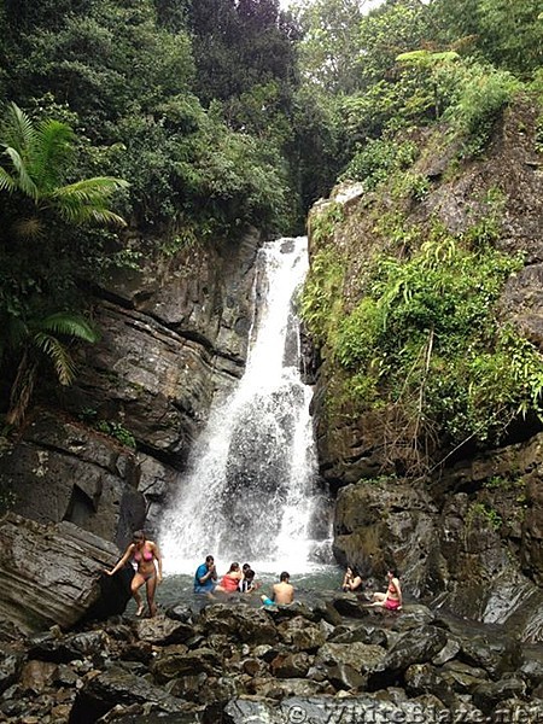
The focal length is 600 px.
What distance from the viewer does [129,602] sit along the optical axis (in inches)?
352

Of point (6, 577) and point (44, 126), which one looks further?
point (44, 126)

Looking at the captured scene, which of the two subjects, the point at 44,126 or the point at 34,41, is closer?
the point at 44,126

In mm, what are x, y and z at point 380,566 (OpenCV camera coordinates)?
(1929, 3612, 10680)

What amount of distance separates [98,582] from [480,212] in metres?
11.1

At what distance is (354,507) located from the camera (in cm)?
1178

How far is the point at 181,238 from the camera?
57.5 ft

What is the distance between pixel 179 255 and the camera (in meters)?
17.4

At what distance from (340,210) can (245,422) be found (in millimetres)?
6877

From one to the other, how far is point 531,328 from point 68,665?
931cm

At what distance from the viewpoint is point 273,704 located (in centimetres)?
490

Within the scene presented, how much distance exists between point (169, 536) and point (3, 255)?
7.01 m

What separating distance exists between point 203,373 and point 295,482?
4179 millimetres

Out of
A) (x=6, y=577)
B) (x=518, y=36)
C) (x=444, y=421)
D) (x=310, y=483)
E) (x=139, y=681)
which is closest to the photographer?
(x=139, y=681)

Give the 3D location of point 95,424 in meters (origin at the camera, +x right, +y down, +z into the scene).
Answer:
(-4.09, 1.45, 14.10)

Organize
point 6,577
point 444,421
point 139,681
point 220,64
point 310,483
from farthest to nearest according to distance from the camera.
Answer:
point 220,64 → point 310,483 → point 444,421 → point 6,577 → point 139,681

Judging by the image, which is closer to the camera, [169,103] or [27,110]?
[27,110]

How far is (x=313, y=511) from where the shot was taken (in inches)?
532

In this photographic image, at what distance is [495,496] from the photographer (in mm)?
10219

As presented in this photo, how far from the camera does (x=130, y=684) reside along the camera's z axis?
17.1 ft

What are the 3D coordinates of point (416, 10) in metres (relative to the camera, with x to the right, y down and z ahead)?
(5.96, -14.41, 24.78)

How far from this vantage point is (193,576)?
37.7 ft

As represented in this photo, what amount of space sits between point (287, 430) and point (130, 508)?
4506 millimetres
